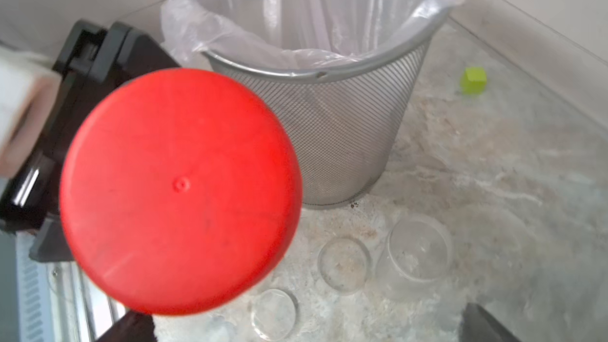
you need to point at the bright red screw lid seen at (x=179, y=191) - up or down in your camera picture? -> Up
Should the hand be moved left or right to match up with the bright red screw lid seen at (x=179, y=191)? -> Left
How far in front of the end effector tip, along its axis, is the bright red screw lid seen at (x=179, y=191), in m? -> 0.006 m
